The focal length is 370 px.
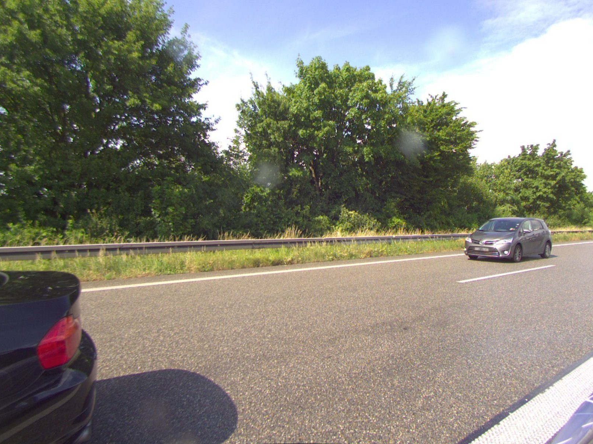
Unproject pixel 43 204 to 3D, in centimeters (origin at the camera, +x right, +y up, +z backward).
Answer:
(-819, 56, -1203)

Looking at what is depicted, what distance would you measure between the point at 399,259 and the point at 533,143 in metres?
33.2

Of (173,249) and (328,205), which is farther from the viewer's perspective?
(328,205)

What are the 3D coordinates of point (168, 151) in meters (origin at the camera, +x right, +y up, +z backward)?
(-6.00, 3.16, -17.27)

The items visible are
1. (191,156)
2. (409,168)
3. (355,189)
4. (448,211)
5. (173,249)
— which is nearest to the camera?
(173,249)

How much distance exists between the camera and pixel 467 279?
29.0 feet

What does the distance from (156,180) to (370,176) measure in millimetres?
11787

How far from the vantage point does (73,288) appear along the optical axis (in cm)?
743

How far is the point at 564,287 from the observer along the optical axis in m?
7.95

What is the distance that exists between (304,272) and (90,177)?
8.30 meters

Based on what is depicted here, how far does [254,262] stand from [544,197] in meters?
34.4

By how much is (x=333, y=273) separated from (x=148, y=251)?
5.05 metres

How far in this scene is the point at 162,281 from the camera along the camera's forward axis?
832cm

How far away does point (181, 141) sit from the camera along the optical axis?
44.9ft

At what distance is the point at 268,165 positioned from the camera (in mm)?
21426

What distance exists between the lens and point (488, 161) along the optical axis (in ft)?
113

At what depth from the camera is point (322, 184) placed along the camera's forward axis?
2184cm

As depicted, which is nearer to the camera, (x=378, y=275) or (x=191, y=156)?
(x=378, y=275)

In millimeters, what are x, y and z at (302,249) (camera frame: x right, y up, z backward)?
(237, -947, -13313)

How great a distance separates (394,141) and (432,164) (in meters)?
2.69

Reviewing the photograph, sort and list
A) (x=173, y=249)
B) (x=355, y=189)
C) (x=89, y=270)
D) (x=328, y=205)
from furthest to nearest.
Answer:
(x=355, y=189), (x=328, y=205), (x=173, y=249), (x=89, y=270)

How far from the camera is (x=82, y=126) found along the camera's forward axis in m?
12.6

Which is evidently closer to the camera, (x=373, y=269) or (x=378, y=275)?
(x=378, y=275)
